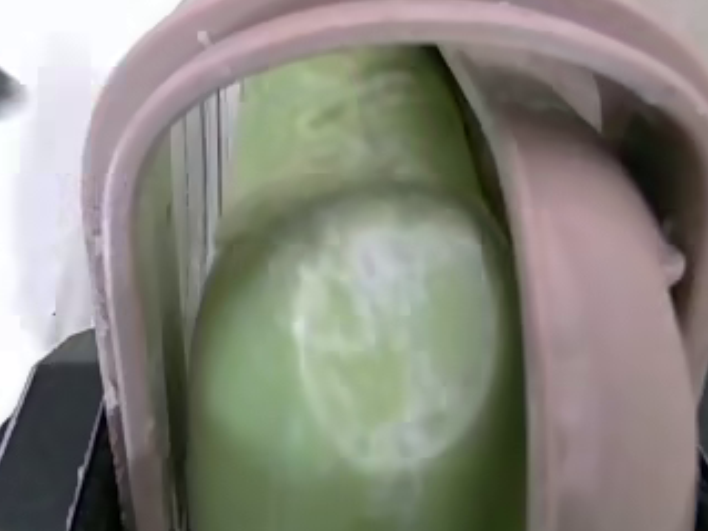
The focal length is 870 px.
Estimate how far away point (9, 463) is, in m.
0.07
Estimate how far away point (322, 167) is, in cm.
6.0
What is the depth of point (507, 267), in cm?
5.5
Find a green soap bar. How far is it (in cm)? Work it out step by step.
Pixel: (354, 474)
Edge pixels: (189, 419), (522, 419)
Apparent size = 522 - 189 = 333 px
True size: about 2.2 cm
Distance from the camera = focal length * true size / apparent size = 870 * 2.2 / 333 = 5.7 cm
